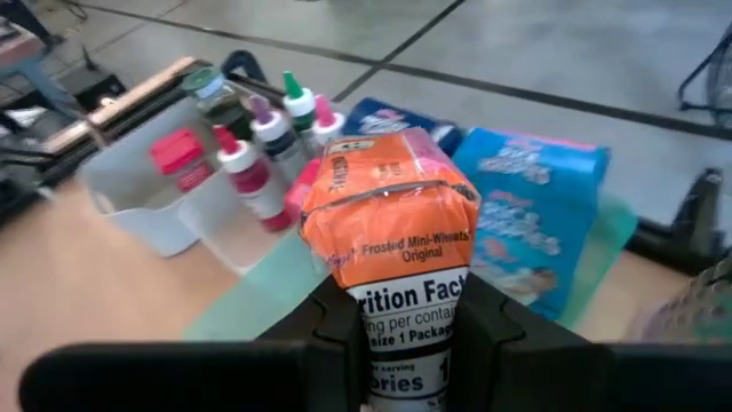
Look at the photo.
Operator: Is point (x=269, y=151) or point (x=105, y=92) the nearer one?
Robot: point (x=269, y=151)
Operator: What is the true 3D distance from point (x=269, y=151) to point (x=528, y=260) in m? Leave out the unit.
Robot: 0.24
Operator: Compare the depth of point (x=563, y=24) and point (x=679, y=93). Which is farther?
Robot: point (x=563, y=24)
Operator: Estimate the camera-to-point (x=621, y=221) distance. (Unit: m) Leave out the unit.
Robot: 0.21
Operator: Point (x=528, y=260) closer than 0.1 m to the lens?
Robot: no
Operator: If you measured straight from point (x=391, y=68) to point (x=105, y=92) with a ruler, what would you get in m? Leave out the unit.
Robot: 1.60
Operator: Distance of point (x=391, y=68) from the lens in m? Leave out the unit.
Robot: 2.22
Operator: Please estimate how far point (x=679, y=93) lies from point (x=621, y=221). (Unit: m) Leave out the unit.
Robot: 1.66
